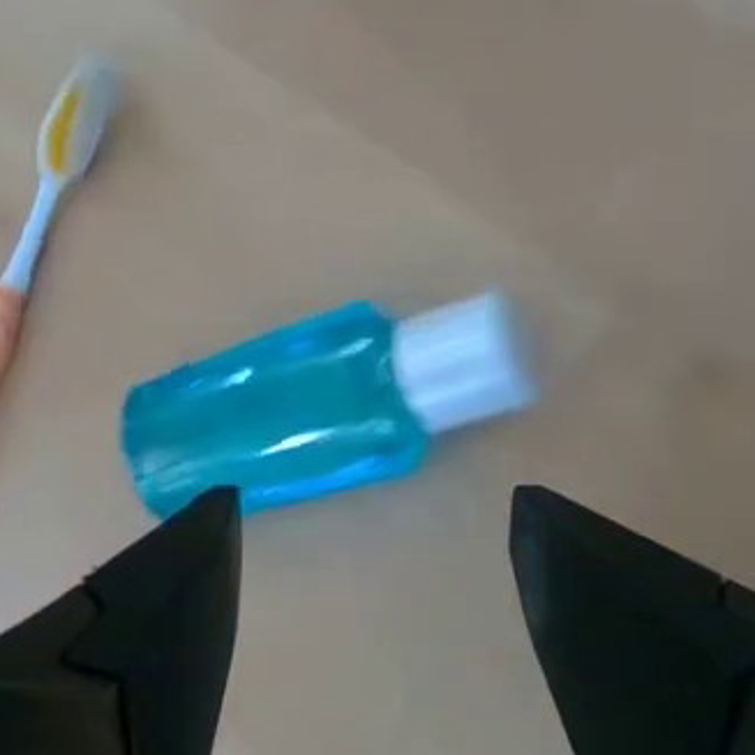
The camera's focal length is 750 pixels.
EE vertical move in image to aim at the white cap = Up
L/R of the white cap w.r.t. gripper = Right
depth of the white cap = 13 cm
